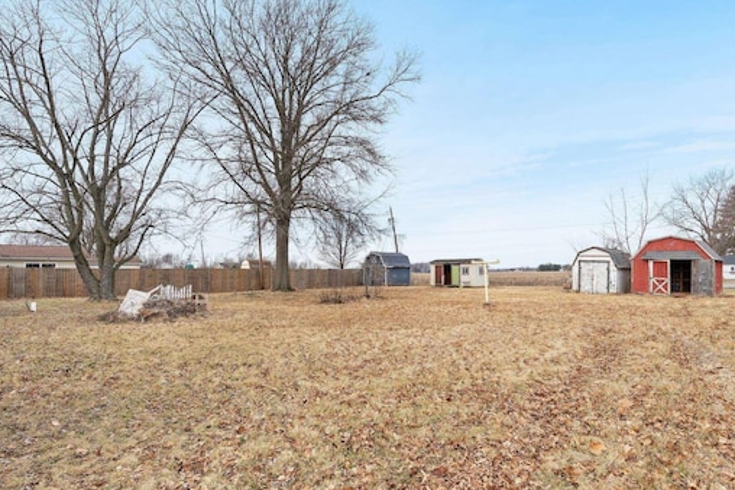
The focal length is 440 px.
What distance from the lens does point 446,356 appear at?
8.42 metres

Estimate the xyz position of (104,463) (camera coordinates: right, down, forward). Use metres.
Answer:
(-2.69, 2.25, 4.52)

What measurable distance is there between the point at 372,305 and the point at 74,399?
11.7 m

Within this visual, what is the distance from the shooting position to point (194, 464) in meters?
4.54

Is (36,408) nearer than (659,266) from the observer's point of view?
Yes

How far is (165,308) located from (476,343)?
886 cm

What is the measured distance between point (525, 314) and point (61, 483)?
12.6 metres

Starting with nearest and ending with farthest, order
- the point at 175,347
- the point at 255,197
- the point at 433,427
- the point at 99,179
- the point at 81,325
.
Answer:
the point at 433,427 → the point at 175,347 → the point at 81,325 → the point at 99,179 → the point at 255,197

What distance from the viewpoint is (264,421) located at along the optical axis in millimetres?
5577

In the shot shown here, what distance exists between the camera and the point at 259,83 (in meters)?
21.5

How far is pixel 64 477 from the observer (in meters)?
4.22

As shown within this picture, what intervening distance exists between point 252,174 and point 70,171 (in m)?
7.02

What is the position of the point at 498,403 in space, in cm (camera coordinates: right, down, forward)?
(188, 229, 611)

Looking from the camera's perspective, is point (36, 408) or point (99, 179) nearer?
point (36, 408)

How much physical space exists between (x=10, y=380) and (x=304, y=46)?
61.5 ft

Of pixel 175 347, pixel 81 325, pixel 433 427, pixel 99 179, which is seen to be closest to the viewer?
pixel 433 427

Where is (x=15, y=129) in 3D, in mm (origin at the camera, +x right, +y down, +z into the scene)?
(-12289, -4019, 15870)

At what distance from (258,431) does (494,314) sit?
10.2 meters

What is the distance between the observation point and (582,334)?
1042 centimetres

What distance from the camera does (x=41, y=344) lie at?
8808 millimetres

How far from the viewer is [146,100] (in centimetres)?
1786

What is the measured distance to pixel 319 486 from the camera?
165 inches

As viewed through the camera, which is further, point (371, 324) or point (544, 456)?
point (371, 324)
